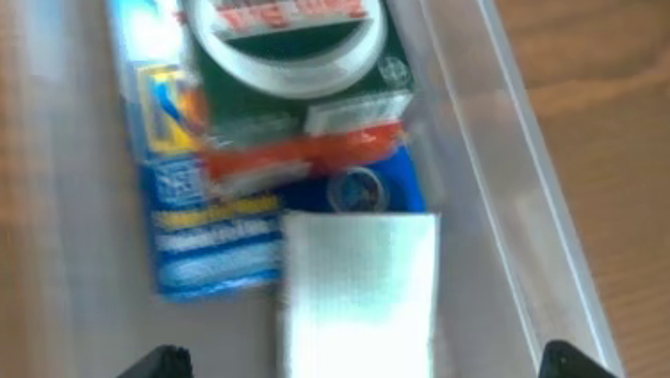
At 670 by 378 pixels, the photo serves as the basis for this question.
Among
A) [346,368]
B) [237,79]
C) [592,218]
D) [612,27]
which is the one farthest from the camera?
[612,27]

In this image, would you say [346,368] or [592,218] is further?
[592,218]

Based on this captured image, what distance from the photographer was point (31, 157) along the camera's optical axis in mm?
241

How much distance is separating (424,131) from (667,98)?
13.3 cm

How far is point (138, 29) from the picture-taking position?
0.227m

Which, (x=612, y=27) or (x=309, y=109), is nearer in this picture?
(x=309, y=109)

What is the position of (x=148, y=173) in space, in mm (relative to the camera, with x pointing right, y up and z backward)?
(-67, 6, -211)

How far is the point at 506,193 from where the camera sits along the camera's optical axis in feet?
0.869

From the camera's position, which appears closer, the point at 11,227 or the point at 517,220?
the point at 11,227

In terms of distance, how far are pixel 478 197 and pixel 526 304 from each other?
0.168ft

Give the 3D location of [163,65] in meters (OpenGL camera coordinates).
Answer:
(-0.066, 0.048, -0.224)

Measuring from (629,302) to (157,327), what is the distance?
0.204 m

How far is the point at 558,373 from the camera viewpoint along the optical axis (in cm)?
8.5

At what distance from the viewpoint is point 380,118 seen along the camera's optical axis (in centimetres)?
18.3

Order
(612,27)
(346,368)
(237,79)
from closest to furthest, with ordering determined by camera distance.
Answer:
(237,79) → (346,368) → (612,27)

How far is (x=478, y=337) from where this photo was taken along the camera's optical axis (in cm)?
24.5

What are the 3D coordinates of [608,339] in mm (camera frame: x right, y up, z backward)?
(120, -66, -252)

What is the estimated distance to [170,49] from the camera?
0.226m

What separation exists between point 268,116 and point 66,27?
147 mm

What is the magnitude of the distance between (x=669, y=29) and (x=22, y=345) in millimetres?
341

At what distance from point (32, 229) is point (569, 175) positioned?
0.773 feet

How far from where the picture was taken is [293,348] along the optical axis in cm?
18.4

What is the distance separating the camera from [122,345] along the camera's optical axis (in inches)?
8.92
